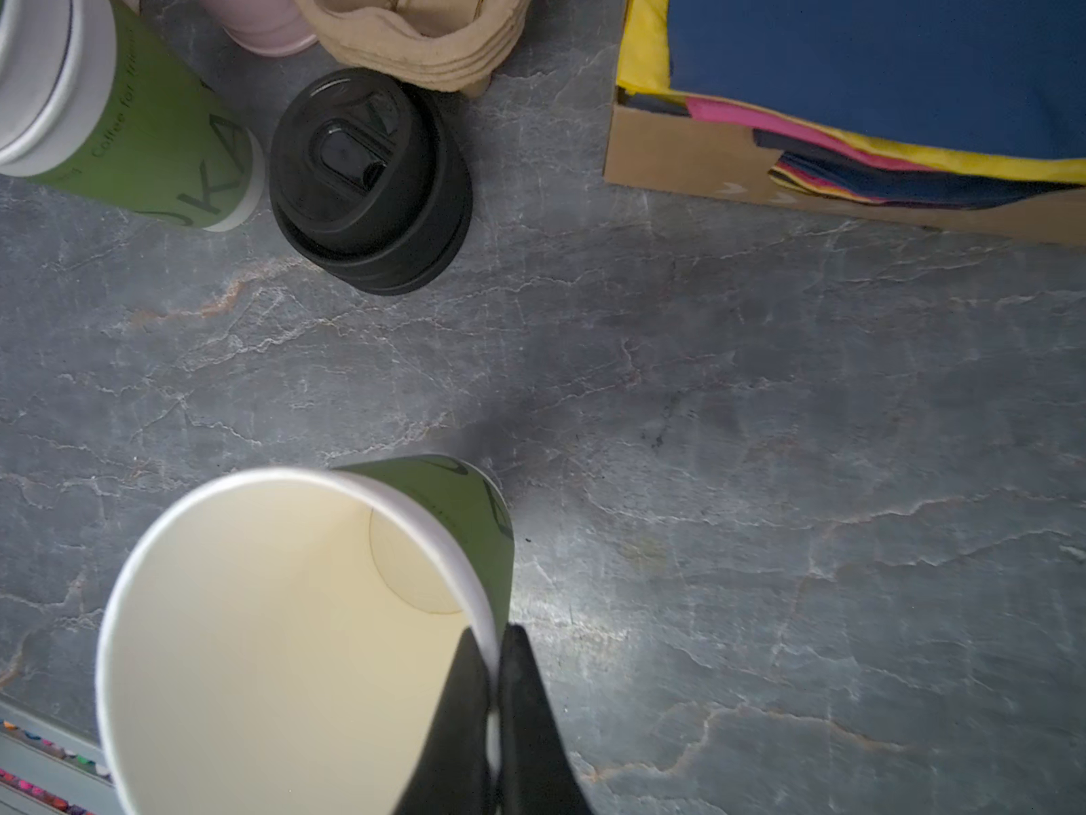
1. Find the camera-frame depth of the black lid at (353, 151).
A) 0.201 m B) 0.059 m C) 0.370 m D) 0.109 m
A)
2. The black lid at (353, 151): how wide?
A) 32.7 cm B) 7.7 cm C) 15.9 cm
B)
